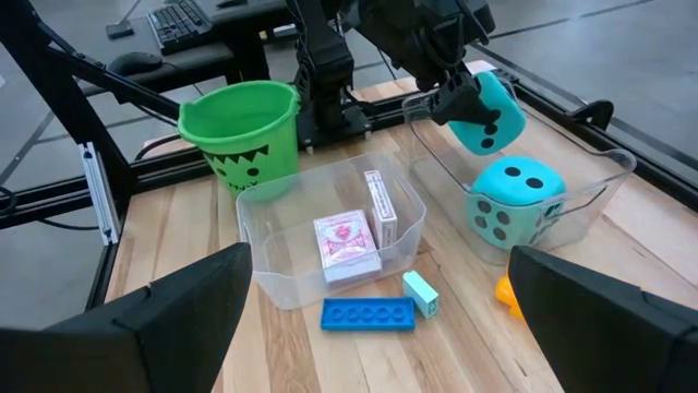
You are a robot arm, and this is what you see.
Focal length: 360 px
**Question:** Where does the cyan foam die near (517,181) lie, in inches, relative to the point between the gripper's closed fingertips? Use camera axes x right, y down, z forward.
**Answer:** (7.0, -1.4, 11.1)

